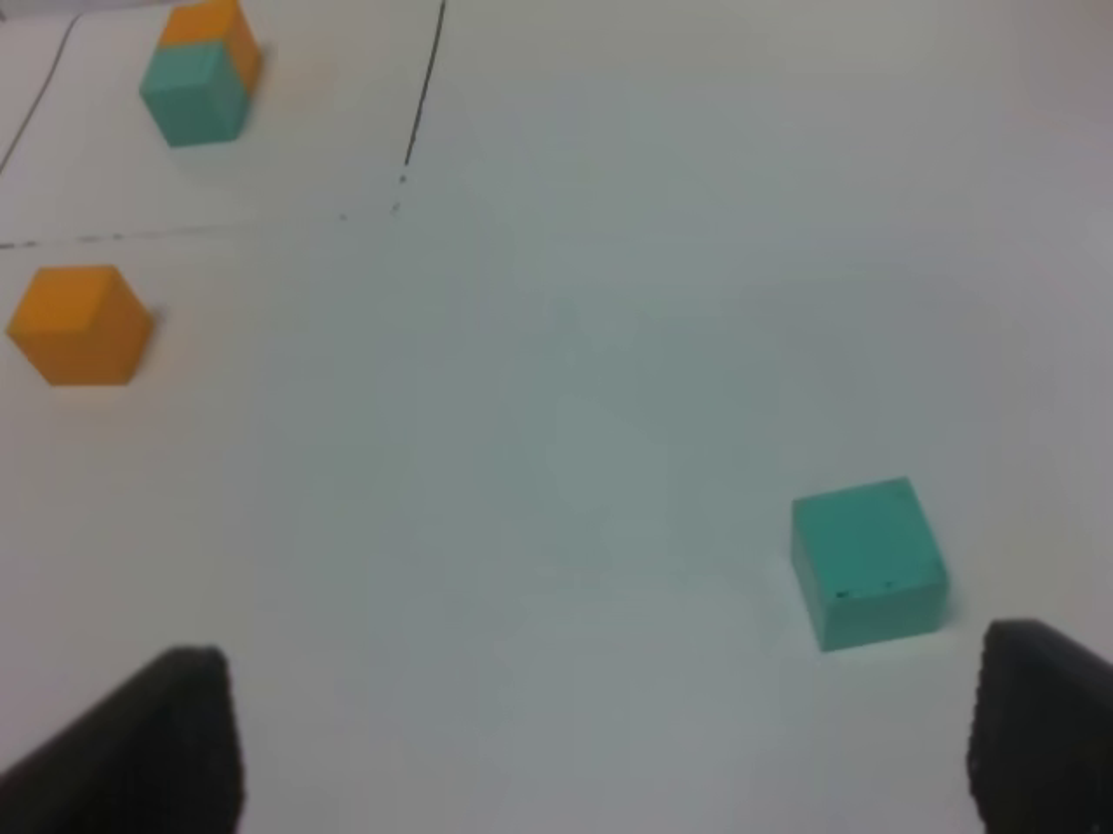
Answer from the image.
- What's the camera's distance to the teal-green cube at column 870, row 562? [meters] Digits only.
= 0.350
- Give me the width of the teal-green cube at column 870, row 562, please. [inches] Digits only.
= 1.9
